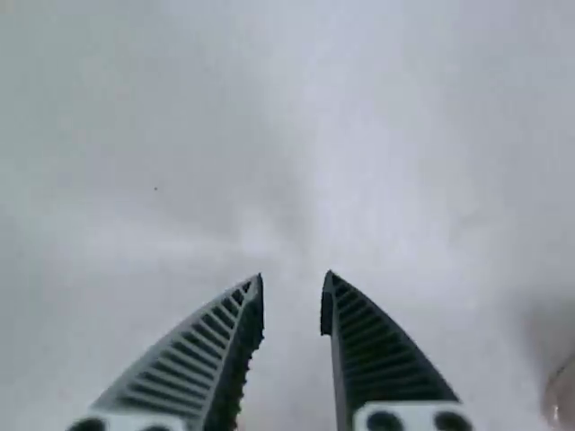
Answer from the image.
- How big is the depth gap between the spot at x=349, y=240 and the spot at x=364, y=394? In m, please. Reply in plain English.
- By about 0.060 m.
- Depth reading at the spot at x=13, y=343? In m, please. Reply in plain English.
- It's about 0.144 m away.
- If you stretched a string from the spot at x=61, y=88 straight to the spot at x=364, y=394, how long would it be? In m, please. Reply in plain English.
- 0.123 m
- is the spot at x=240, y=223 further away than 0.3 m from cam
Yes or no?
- no
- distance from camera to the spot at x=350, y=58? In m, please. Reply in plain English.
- It's roughly 0.129 m from the lens.
